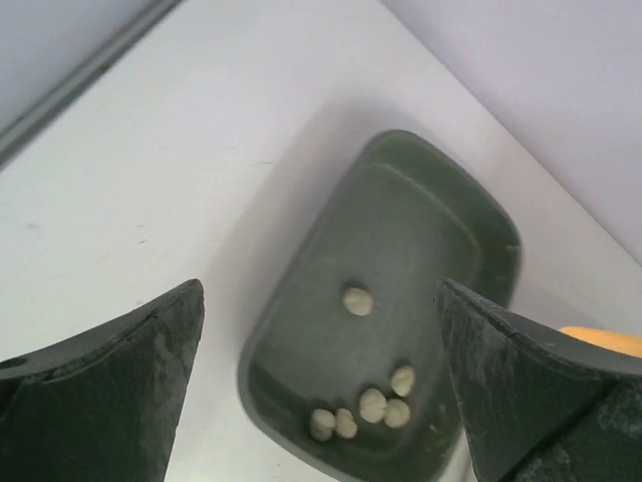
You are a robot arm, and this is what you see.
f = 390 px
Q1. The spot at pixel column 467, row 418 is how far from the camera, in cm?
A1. Roughly 11.7 centimeters.

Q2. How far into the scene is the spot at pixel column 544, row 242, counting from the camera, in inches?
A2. Roughly 23.5 inches.

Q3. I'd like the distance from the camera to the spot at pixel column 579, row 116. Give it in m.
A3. Roughly 0.530 meters.

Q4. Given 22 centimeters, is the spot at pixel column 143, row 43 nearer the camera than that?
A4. No.

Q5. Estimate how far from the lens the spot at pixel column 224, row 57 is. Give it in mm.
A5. Roughly 436 millimeters.

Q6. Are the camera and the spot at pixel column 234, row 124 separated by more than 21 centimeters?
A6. Yes.

